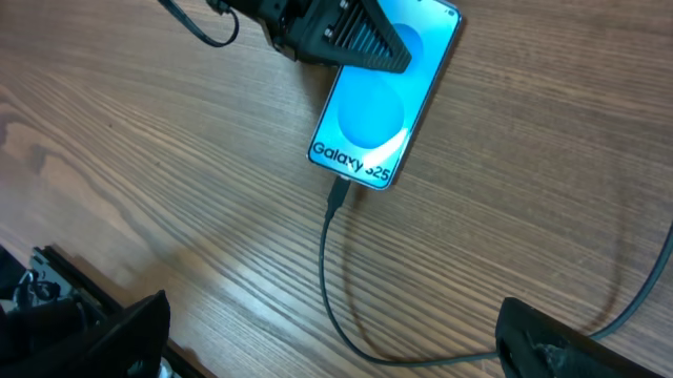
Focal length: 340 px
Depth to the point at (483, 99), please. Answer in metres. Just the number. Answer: 0.25
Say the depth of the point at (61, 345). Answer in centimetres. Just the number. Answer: 6
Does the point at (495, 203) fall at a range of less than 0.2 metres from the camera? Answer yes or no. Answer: No
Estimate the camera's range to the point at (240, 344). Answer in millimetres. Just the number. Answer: 332
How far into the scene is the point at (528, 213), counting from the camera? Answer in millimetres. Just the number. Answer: 234
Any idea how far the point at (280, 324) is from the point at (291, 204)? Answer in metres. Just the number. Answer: 0.11
